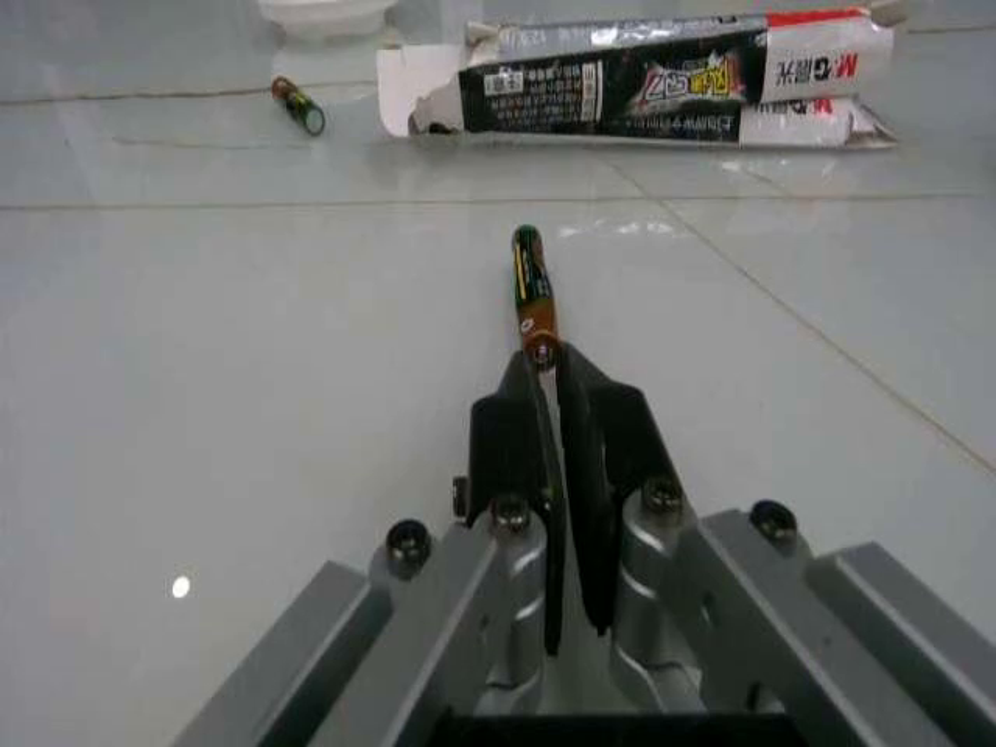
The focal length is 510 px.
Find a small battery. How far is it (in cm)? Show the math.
Pixel: (534, 291)
Edge pixels: (523, 225), (544, 369)
Apparent size = sqrt((544 - 523)^2 + (369 - 225)^2) = 146 px
Physical size ≈ 4.4 cm
Distance from the camera = focal length * physical size / apparent size = 510 * 4.4 / 146 = 15.4 cm
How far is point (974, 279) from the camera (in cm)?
15.3
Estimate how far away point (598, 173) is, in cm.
20.0
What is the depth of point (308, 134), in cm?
23.5
